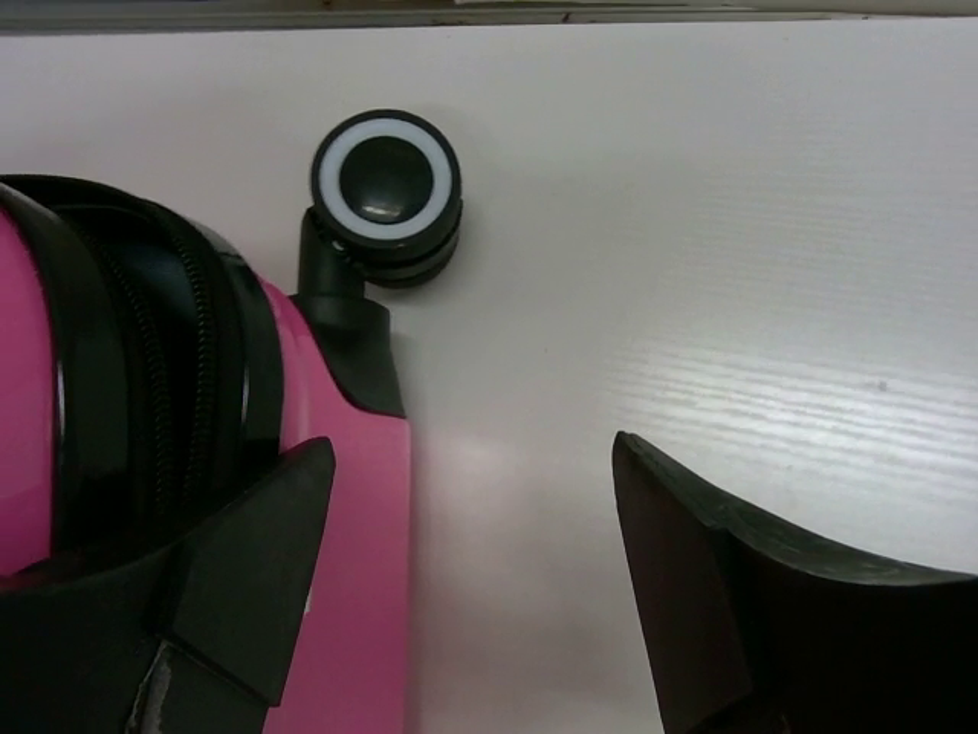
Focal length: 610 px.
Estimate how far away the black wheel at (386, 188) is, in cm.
22.3
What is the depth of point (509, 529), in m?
0.231
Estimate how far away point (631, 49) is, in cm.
25.7
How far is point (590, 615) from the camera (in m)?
0.217
